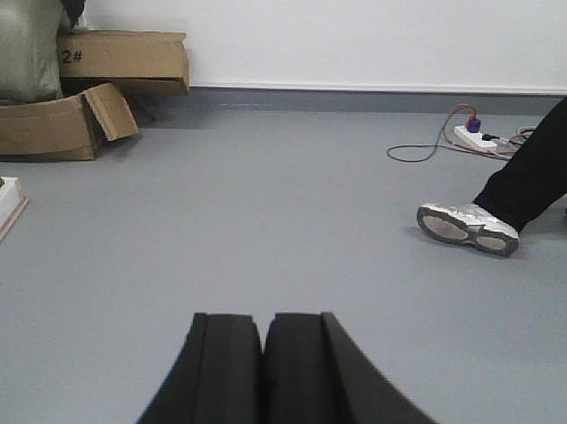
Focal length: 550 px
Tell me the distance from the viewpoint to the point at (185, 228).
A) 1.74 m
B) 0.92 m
A)
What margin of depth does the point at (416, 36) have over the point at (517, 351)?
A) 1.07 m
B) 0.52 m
A)
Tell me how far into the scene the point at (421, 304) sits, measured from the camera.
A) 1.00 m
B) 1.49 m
B)
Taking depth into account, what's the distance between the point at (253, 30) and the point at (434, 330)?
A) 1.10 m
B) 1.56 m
B)
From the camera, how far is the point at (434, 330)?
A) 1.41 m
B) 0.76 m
A)
